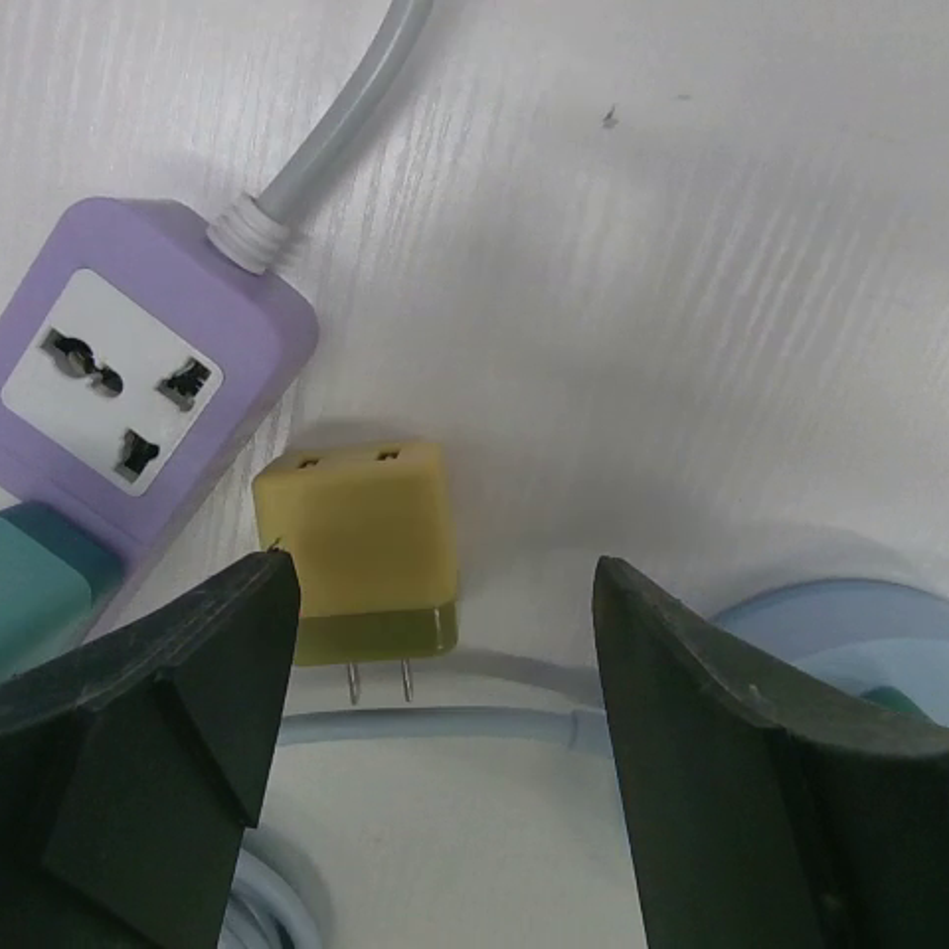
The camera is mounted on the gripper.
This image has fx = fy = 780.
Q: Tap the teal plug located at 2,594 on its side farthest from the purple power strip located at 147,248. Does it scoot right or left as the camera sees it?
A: Right.
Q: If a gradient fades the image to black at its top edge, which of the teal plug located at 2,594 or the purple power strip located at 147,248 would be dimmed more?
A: The purple power strip.
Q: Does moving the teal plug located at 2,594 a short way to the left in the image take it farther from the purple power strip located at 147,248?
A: Yes.
